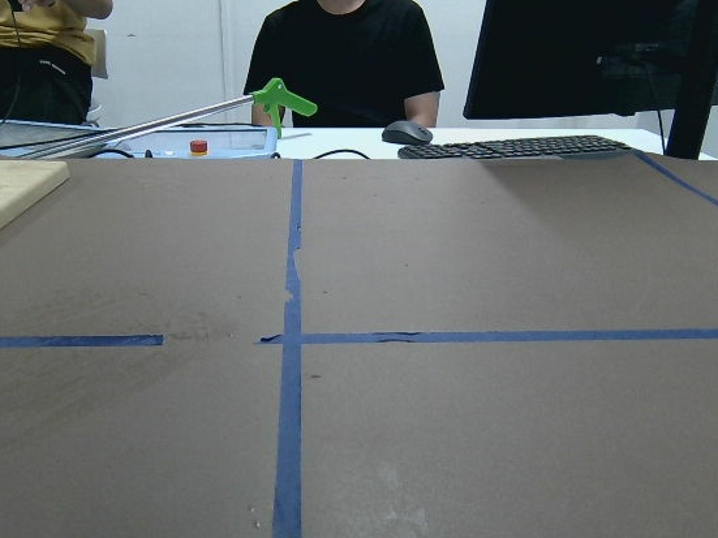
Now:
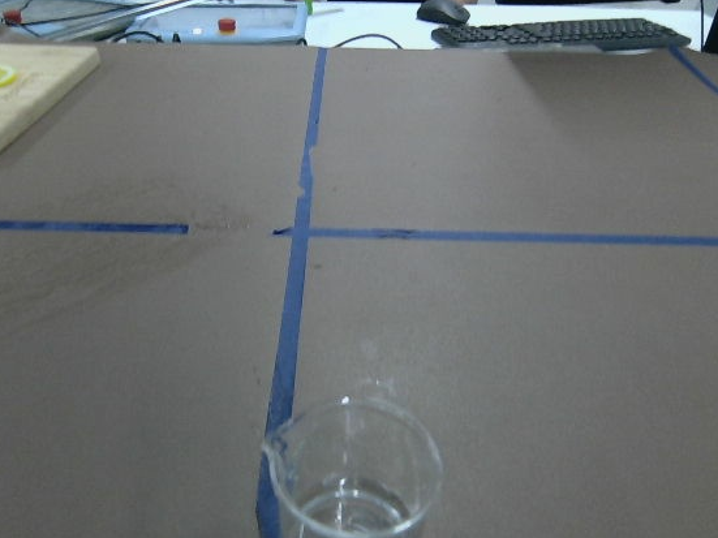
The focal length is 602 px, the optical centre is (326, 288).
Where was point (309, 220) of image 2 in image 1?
[300, 326]
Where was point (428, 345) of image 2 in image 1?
[457, 466]
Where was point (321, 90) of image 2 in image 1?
[300, 197]
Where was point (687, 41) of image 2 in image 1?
[640, 153]
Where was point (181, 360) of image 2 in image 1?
[156, 499]
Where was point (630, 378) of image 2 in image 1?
[702, 494]
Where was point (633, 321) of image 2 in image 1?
[685, 424]
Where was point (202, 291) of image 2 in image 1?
[181, 410]
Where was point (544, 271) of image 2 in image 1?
[570, 372]
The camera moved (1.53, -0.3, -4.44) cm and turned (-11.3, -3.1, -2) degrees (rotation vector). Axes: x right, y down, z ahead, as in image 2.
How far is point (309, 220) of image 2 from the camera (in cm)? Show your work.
Same point in image 1: (300, 326)
Lens distortion: small
With the camera's turn undone = (300, 326) rotated by (11.3, 3.1, 2) degrees = (333, 206)
Disparity in x = 333 - 309 = 24 px
Pixels from centre = 333 - 326 = 7 px
Depth = (focal length * move right - pixels from centre * move ahead) / disparity = (602 * 1.53 - 7 * (-4.44)) / 24 = (921.06 - (-31.08)) / 24 = 952.14 / 24 = 39.7 cm
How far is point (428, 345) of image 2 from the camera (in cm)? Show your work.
Same point in image 1: (457, 466)
Lens distortion: small
With the camera's turn undone = (457, 466) rotated by (11.3, 3.1, 2) degrees = (482, 349)
Disparity in x = 482 - 428 = 54 px
Pixels from centre = 482 - 326 = 156 px
Depth = (focal length * move right - pixels from centre * move ahead) / disparity = (602 * 1.53 - 156 * (-4.44)) / 54 = (921.06 - (-692.64)) / 54 = 1613.7 / 54 = 29.9 cm
